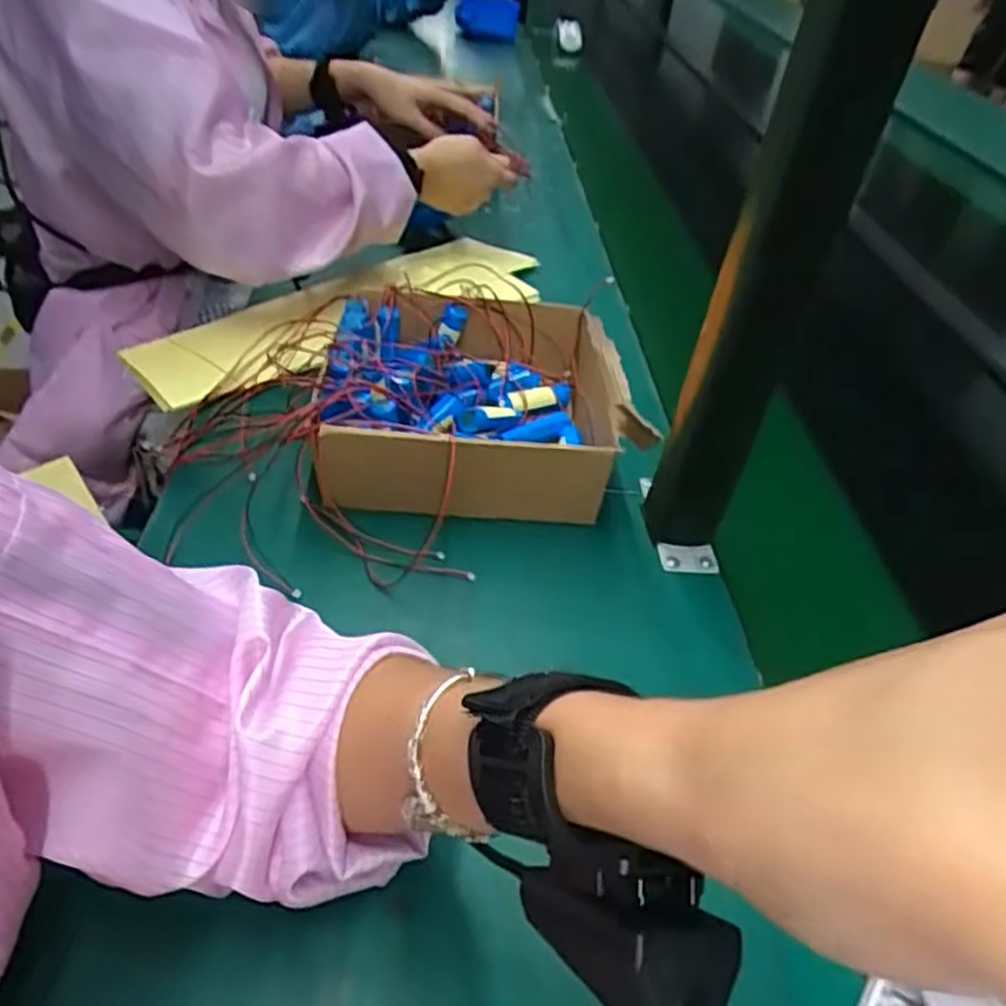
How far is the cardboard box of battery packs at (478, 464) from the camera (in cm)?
57.7
